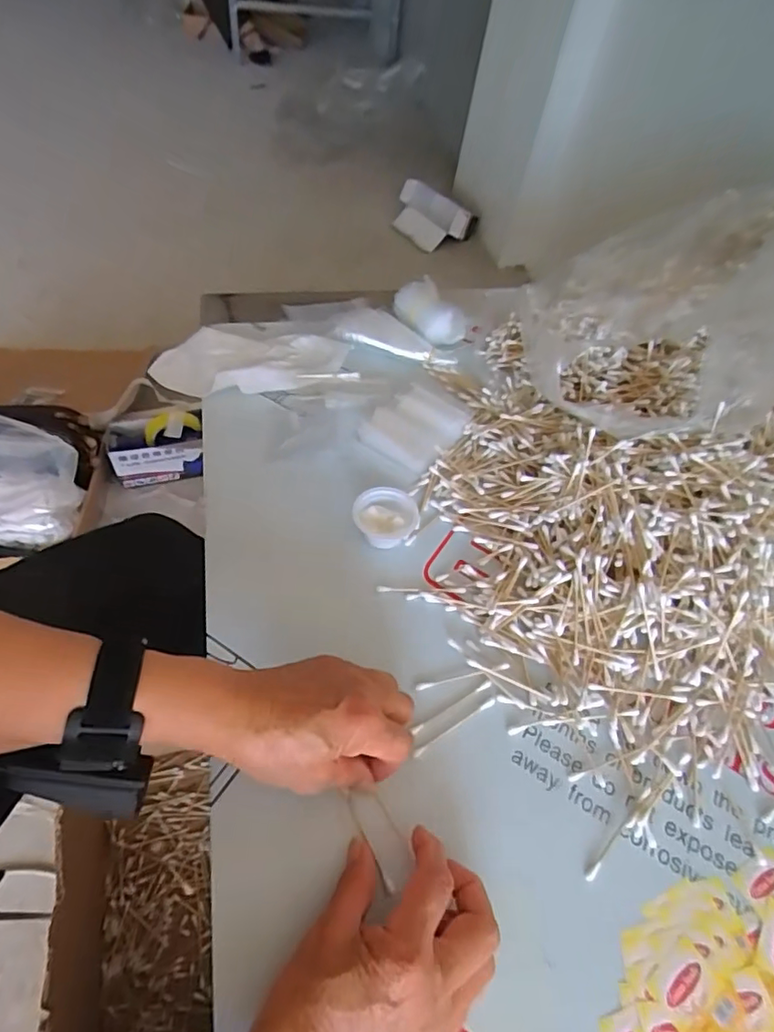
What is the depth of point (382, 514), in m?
0.46
